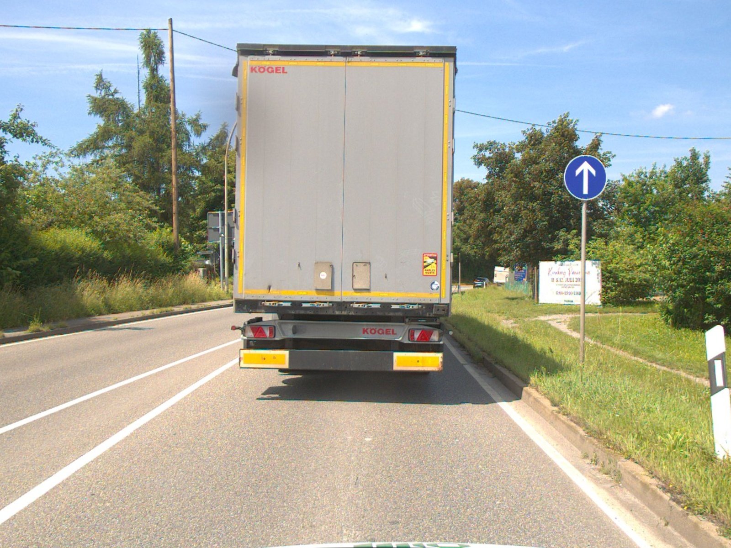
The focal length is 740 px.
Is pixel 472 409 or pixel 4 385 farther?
pixel 4 385

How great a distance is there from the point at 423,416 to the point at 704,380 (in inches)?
268

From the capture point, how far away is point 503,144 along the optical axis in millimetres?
43876

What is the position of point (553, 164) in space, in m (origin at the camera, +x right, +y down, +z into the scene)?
(8.96, -4.99, 35.15)

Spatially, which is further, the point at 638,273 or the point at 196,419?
the point at 638,273

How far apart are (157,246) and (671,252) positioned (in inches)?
829

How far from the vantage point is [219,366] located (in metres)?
11.7

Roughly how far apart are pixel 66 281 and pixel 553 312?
1759 cm

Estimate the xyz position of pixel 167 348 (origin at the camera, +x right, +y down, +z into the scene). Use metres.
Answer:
(-3.82, 1.37, 14.28)

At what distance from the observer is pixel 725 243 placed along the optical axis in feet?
58.2

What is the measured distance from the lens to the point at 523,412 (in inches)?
325

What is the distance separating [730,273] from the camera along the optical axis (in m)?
18.1

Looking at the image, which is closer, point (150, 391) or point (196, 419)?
point (196, 419)

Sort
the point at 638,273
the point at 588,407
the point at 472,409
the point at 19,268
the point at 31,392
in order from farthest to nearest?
the point at 638,273
the point at 19,268
the point at 31,392
the point at 472,409
the point at 588,407

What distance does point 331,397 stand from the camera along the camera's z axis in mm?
8982

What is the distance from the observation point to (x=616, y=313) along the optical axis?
25.7m

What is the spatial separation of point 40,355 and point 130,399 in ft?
17.0

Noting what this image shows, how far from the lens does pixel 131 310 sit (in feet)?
78.7

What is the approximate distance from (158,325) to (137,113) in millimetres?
23623

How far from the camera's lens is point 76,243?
897 inches

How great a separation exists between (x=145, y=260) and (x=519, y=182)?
17.9 metres

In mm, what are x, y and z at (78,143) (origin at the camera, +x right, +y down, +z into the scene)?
(-15498, -6753, 40007)

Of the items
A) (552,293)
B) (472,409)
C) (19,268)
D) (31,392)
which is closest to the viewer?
(472,409)
